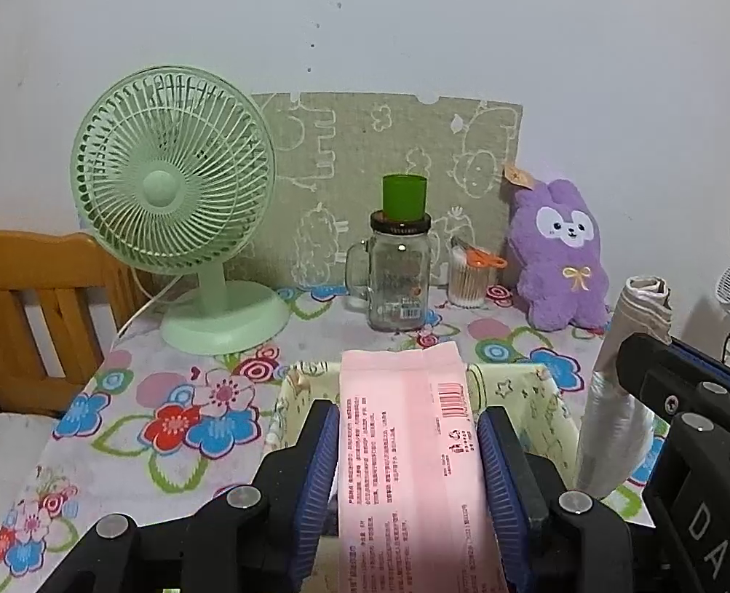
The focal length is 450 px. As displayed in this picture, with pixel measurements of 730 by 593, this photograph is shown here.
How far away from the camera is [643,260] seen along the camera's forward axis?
0.689m

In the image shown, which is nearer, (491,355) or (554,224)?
(491,355)

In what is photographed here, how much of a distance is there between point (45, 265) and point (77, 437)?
38.7cm

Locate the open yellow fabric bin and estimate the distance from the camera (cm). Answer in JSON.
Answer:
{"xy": [536, 409], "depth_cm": 31.2}

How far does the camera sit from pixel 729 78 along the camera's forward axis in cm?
53.4

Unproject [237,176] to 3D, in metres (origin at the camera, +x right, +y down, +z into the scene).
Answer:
(-0.120, -0.111, 0.397)

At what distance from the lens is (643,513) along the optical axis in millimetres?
279

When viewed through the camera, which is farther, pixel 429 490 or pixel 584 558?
pixel 429 490

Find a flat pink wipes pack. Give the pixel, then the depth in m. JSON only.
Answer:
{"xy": [419, 482], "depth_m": 0.105}

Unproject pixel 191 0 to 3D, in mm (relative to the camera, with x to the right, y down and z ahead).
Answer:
(-251, -406, 487)

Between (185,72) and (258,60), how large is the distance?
22.4cm

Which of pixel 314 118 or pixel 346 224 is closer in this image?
pixel 314 118

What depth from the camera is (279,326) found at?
563 millimetres

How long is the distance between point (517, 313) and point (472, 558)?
550 mm

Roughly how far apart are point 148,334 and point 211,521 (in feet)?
1.780

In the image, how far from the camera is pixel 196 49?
1.713 feet

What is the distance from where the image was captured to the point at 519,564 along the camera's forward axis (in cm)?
6.5

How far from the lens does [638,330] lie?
0.120m

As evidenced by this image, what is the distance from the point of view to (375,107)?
575 millimetres
